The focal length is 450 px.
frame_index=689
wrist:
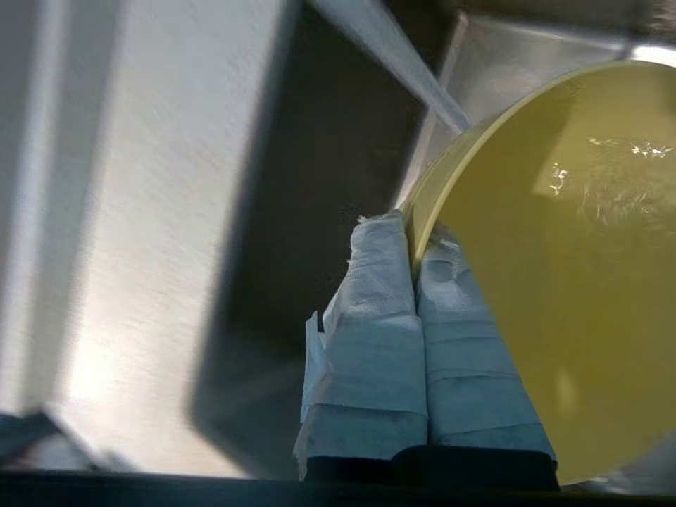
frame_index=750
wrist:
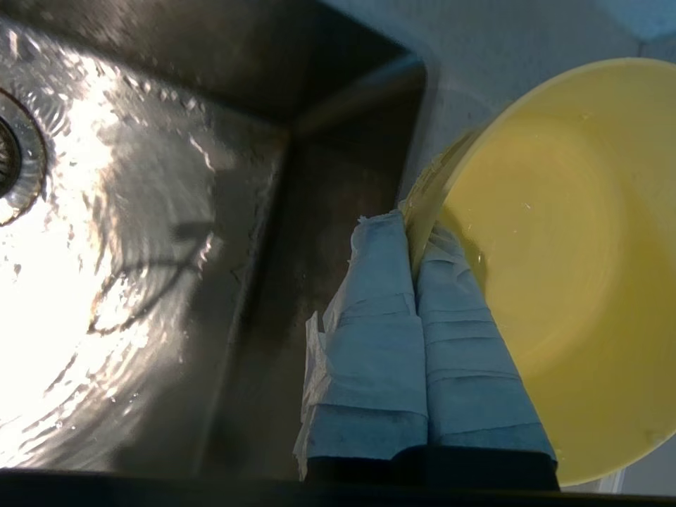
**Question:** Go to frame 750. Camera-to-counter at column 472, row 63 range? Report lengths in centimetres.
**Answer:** 27.1 cm.

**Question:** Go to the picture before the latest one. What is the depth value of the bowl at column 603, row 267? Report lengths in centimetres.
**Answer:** 18.3 cm.

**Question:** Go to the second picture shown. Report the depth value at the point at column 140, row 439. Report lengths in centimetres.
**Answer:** 41.6 cm.

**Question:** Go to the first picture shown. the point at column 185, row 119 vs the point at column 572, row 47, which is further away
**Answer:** The point at column 572, row 47.

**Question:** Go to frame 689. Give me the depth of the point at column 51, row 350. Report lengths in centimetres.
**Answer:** 42.8 cm.

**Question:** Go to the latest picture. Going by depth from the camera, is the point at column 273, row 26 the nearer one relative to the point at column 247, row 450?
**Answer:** Yes.

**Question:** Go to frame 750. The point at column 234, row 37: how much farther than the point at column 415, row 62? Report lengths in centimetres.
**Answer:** 4.2 cm.

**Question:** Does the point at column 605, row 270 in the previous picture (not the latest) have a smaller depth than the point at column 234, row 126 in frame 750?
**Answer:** Yes.

